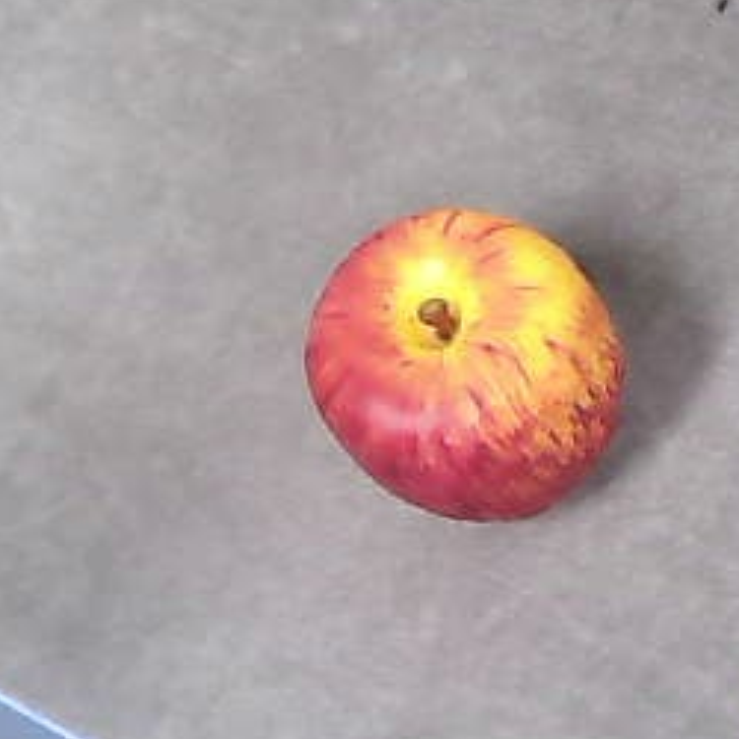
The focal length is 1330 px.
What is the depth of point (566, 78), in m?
0.379
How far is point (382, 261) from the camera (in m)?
0.311
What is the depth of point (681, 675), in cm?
31.9
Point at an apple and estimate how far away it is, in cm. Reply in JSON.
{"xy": [462, 341], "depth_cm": 29.7}
